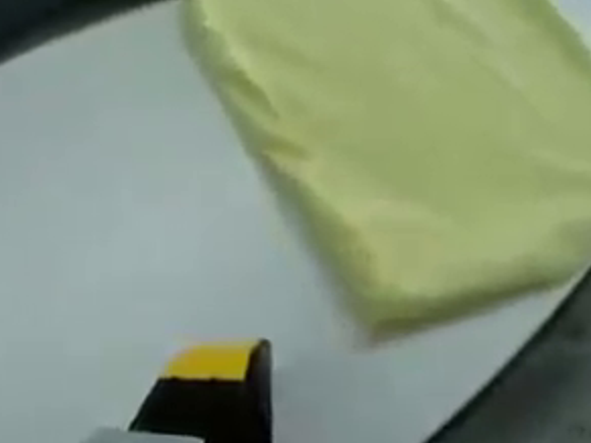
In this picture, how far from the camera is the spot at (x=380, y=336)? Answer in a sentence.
I'd say 160 mm.
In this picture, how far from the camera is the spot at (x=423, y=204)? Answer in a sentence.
I'd say 190 mm.
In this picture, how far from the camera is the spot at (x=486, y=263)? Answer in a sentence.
I'd say 181 mm.
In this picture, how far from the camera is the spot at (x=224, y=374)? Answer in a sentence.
I'd say 100 mm.
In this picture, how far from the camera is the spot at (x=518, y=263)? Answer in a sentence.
I'd say 186 mm.
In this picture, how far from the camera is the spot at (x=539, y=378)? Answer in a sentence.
I'd say 167 mm.
